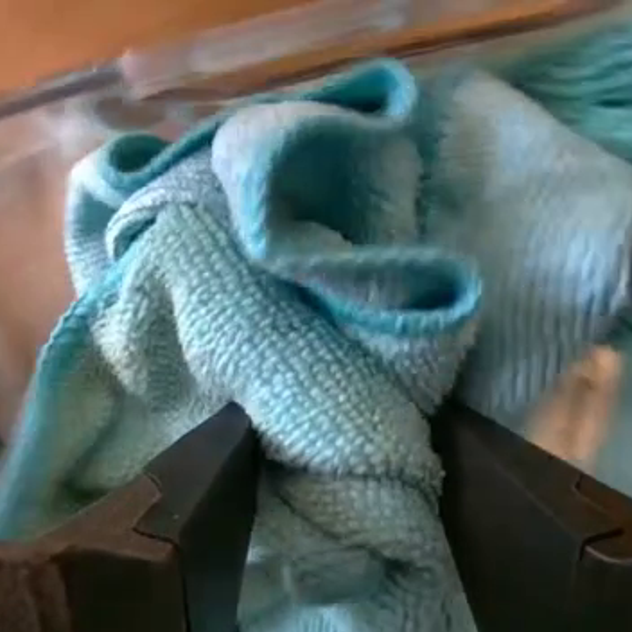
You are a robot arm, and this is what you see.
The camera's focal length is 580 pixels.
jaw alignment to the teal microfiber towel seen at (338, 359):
left 0.4 centimeters; up 2.0 centimeters
